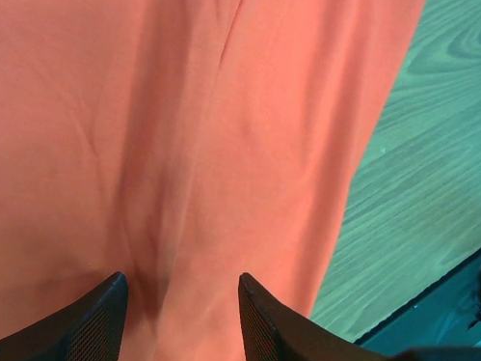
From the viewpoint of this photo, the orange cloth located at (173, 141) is 6 inches away.
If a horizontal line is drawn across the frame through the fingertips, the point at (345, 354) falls below it.
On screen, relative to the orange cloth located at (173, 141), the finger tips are lower.
